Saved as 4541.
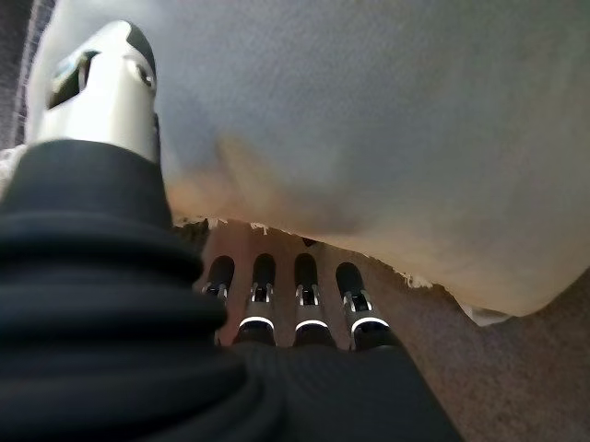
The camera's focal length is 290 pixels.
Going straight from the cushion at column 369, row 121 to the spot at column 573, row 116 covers 0.13 m.
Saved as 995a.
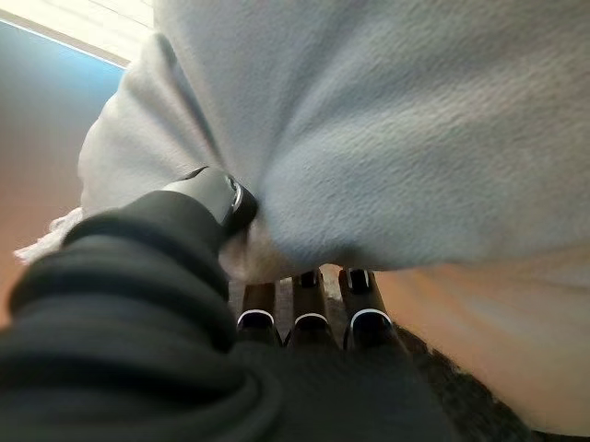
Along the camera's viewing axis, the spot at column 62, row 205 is 0.76 m out.
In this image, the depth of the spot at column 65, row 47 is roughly 0.70 m.
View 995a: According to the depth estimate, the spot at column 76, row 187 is 0.76 m from the camera.
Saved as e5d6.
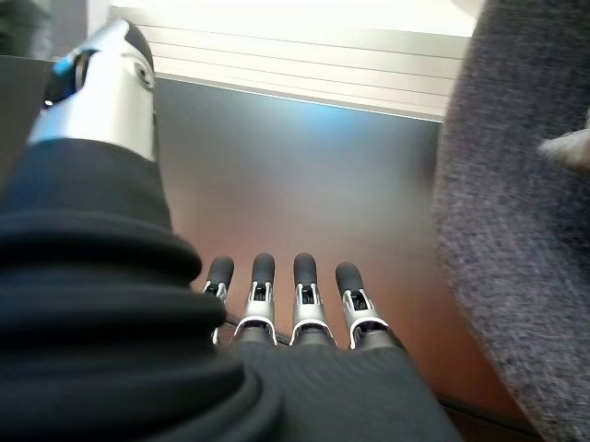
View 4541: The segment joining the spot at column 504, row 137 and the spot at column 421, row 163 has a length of 0.05 m.
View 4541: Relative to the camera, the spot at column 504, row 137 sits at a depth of 0.18 m.
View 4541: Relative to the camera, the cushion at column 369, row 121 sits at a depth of 0.17 m.
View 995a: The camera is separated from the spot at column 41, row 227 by 0.75 m.
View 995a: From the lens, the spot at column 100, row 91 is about 0.75 m away.
